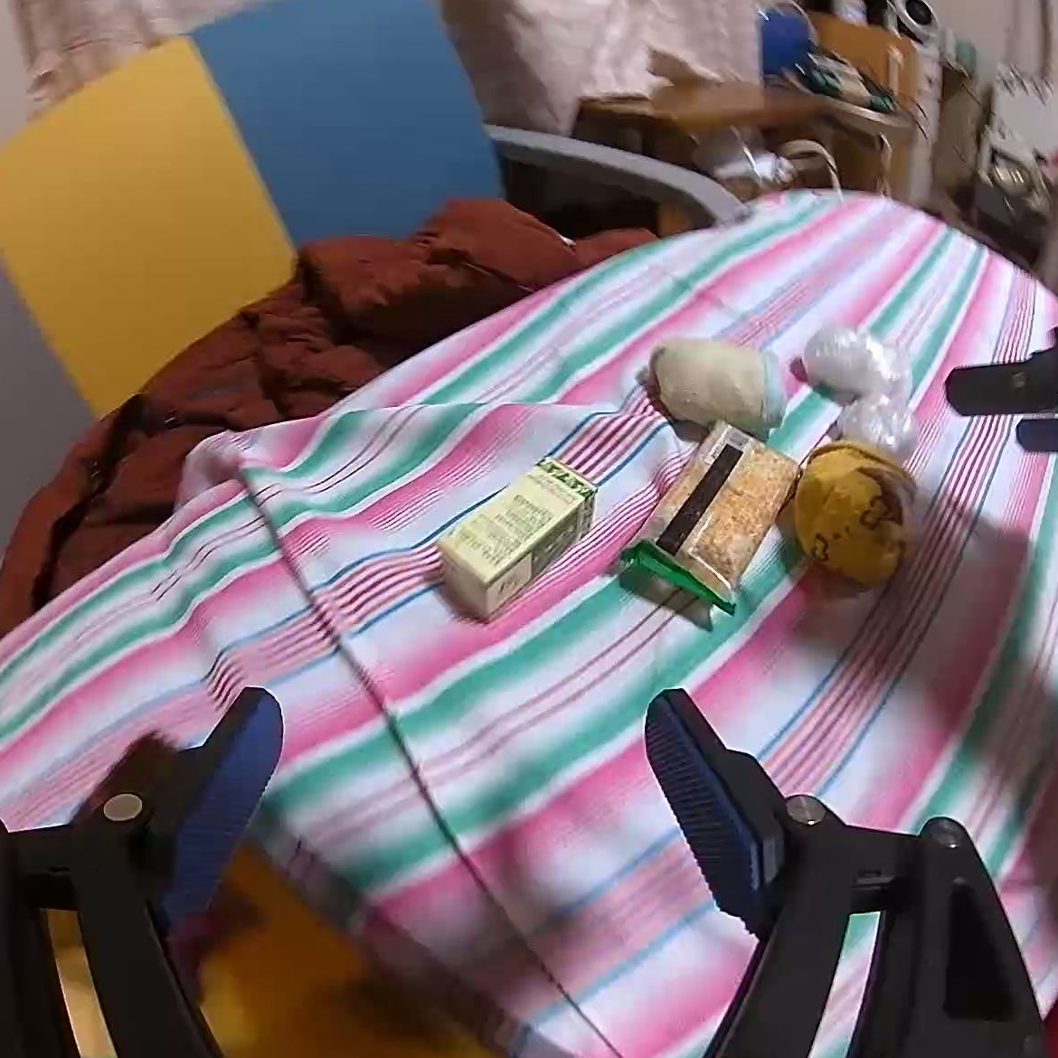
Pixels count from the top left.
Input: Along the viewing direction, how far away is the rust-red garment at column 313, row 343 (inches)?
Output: Roughly 23.2 inches.
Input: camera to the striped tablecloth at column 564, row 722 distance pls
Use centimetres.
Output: Around 21.2 centimetres.
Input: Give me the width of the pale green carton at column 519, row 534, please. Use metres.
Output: I'd estimate 0.041 metres.
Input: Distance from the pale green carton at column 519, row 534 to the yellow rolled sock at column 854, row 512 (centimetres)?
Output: My estimate is 14.6 centimetres.
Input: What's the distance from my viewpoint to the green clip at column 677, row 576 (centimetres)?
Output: Depth: 22.5 centimetres.
